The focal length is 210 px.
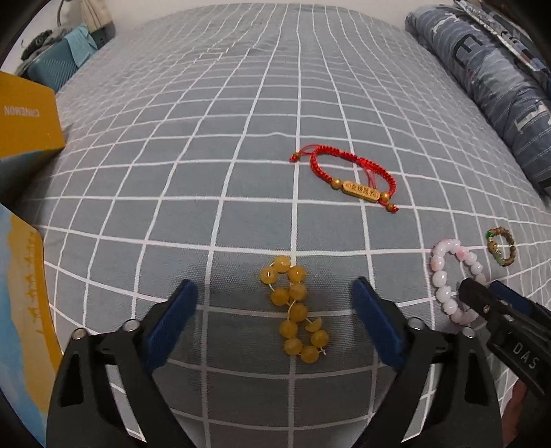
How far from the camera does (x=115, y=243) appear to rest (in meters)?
0.12

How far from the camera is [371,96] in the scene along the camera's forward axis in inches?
9.41

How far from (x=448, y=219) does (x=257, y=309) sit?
0.18 m

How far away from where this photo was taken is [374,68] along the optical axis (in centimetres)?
31.4

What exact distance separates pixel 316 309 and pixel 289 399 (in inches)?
2.22

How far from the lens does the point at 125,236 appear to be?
5.01 inches

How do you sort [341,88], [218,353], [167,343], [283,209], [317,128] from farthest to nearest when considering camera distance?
[341,88] > [317,128] > [283,209] > [218,353] > [167,343]

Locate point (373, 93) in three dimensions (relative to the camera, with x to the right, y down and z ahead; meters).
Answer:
(0.150, -0.200, 0.247)

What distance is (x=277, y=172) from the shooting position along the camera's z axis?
0.510 feet

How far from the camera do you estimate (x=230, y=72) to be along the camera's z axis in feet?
0.84

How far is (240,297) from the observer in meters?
0.11

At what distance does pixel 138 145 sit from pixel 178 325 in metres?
0.18

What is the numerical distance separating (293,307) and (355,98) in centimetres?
26.3

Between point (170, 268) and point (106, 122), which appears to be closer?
point (170, 268)

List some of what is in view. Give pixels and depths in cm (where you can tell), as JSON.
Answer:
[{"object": "yellow beads", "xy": [295, 310], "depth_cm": 10.7}, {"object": "yellow box", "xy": [24, 120]}, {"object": "bed", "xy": [240, 114], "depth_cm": 19.5}, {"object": "red bracelet", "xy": [351, 175]}]

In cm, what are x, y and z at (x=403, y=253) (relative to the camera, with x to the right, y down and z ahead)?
(9.1, 1.9, 12.7)

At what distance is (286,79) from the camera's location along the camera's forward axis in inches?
9.55

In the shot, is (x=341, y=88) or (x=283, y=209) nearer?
(x=283, y=209)
